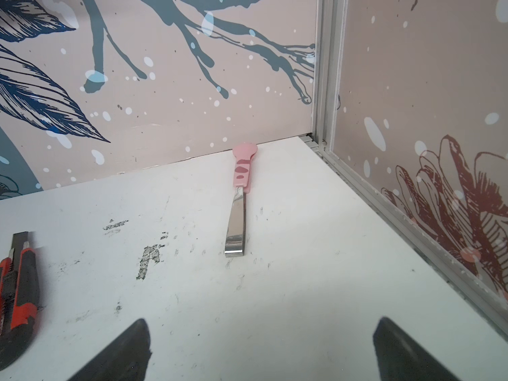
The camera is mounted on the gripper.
If the red-black utility knife near 7,312 must leave the photo by the nearest side, which way does it travel, right or left? Answer: left
If you stood in front of the camera looking at it, would the red-black utility knife near 7,312 be on your left? Answer: no
